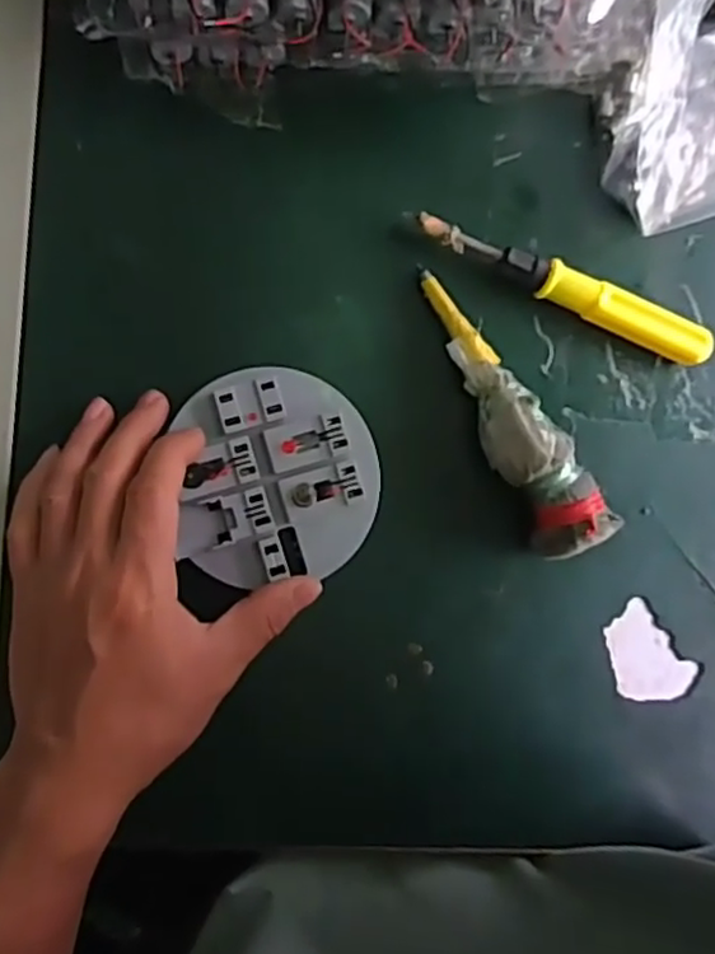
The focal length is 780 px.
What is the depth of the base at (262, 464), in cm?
36.5
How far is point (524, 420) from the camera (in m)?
0.360
